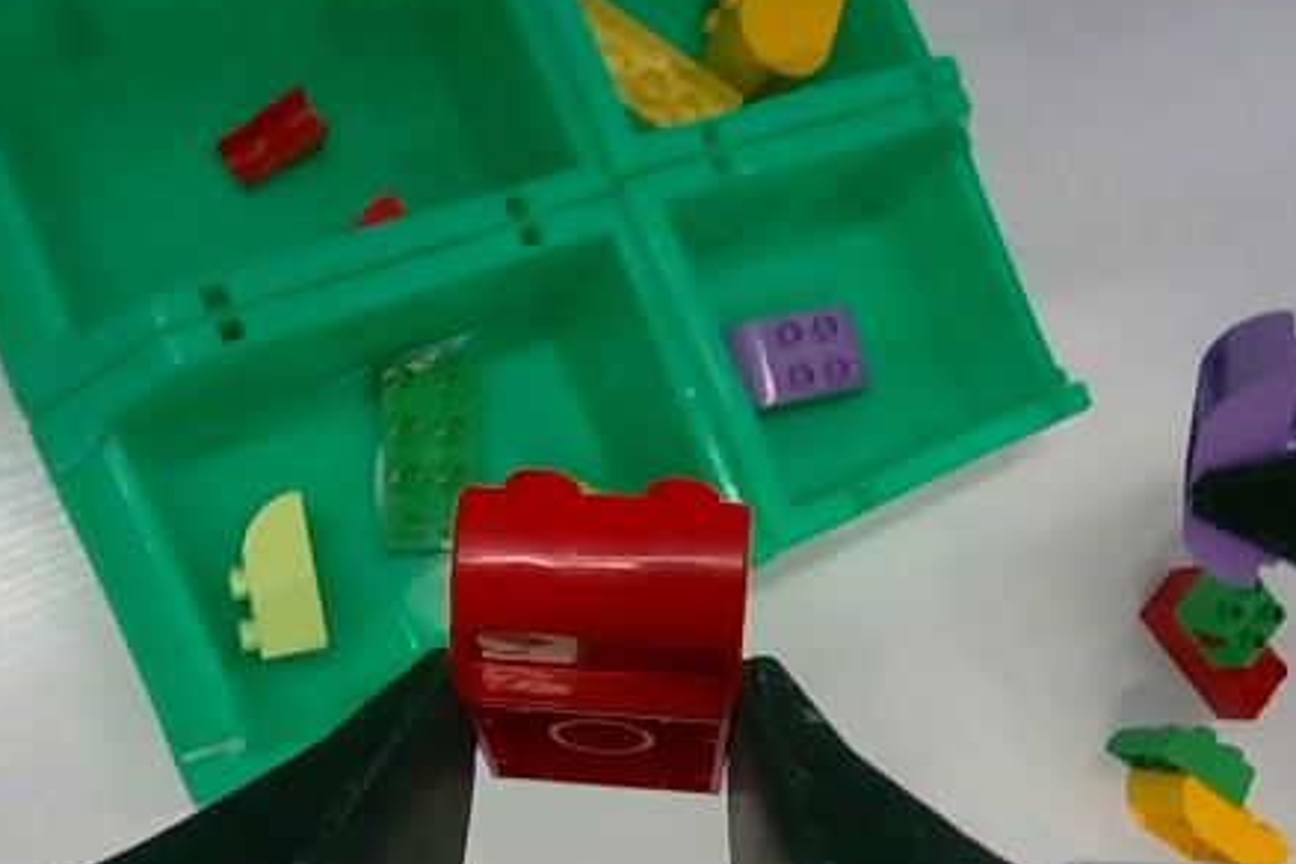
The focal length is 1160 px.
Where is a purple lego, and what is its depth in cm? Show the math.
Position in the image: (803, 353)
Edge pixels: (787, 313), (806, 397)
Size in the image = √((806 − 787)² + (397 − 313)²) = 86 px
Actual size ≈ 3.2 cm
Distance = focal length × actual size ÷ size in the image = 1160 × 3.2 ÷ 86 = 43.2 cm
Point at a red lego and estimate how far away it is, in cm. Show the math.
Position in the image: (599, 605)
Edge pixels: (455, 620), (741, 639)
Size in the image = √((741 − 455)² + (639 − 620)²) = 287 px
Actual size ≈ 3.1 cm
Distance = focal length × actual size ÷ size in the image = 1160 × 3.1 ÷ 287 = 12.5 cm
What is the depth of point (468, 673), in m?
0.131
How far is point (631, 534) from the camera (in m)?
0.121
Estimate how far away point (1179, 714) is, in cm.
50.0
